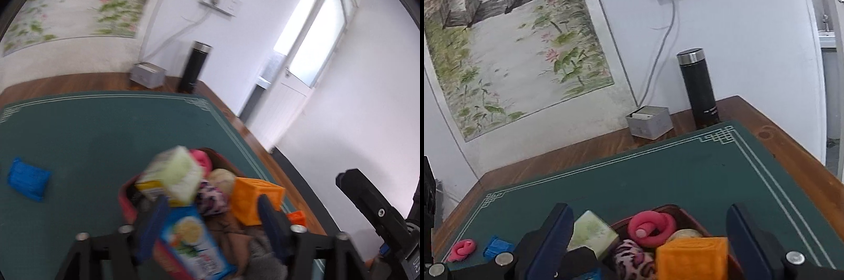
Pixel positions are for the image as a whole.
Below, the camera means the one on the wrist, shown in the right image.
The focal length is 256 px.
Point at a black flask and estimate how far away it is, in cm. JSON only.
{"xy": [698, 88], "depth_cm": 62.3}
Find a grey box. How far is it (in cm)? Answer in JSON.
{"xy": [650, 122], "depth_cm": 65.1}
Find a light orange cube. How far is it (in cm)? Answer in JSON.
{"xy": [692, 271], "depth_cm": 18.7}
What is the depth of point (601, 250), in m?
0.243
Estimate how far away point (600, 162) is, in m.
0.636
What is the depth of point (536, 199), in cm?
55.9
